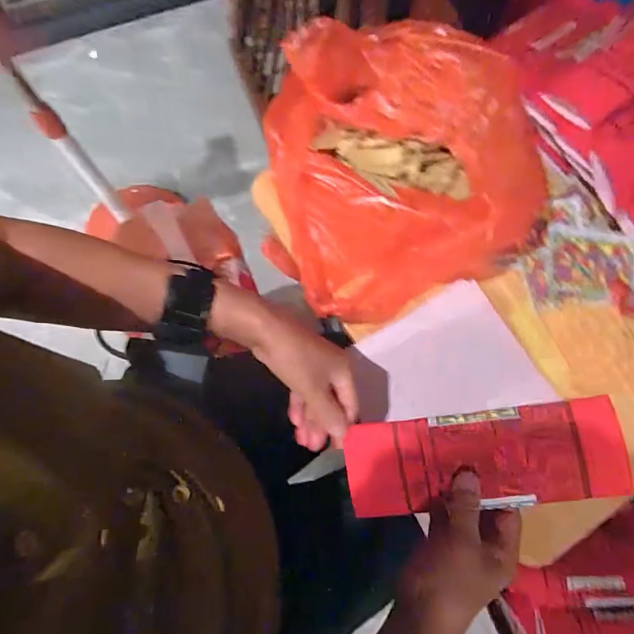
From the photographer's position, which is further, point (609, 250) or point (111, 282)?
point (609, 250)

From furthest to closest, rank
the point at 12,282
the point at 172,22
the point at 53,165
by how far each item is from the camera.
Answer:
the point at 172,22, the point at 53,165, the point at 12,282

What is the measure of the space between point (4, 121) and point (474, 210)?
2.618 ft

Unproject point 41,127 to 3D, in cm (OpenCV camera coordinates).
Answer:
(-48.3, -33.0, 79.1)

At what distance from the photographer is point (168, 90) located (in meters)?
1.322

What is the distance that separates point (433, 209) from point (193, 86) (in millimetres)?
1132

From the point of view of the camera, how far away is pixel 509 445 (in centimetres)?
34.7

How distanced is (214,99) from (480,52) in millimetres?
1021

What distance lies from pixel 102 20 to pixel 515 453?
1814 mm

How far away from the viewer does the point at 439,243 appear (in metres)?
0.492

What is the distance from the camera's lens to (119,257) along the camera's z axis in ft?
1.152

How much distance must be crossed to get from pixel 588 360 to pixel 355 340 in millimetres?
264

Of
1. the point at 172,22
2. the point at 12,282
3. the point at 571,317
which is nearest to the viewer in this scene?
the point at 12,282

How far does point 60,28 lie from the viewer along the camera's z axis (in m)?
1.526

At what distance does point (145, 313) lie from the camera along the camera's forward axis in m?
0.356

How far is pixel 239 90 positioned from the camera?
1338mm

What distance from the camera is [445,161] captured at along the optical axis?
546mm

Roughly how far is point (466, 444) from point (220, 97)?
4.273 ft

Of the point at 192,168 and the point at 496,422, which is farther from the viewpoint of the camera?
the point at 192,168

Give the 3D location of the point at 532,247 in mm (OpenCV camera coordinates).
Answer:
(256, -80, 526)

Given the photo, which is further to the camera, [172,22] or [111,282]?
[172,22]

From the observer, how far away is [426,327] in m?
0.495

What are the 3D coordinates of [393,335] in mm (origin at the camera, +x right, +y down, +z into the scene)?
(88, 24, 499)
